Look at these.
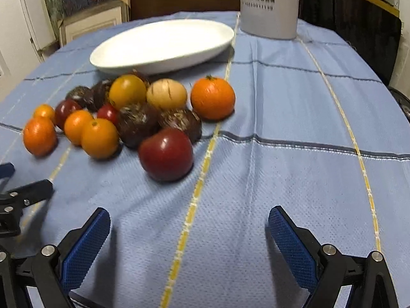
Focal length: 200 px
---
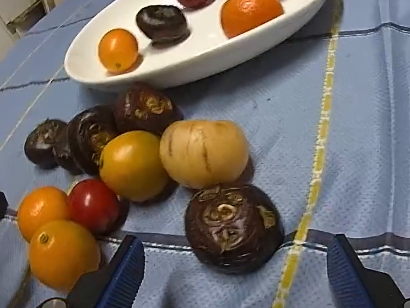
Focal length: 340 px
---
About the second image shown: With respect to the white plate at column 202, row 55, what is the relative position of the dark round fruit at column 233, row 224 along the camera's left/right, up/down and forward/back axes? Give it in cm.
right 1.9 cm, down 8.4 cm, back 5.9 cm
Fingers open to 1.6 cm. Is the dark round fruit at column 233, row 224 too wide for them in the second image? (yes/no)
yes
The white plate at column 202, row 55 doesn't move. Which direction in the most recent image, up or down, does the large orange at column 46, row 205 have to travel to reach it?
up
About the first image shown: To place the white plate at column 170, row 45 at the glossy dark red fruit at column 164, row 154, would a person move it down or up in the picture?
down
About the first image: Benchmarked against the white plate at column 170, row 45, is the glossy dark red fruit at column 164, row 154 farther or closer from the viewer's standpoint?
closer
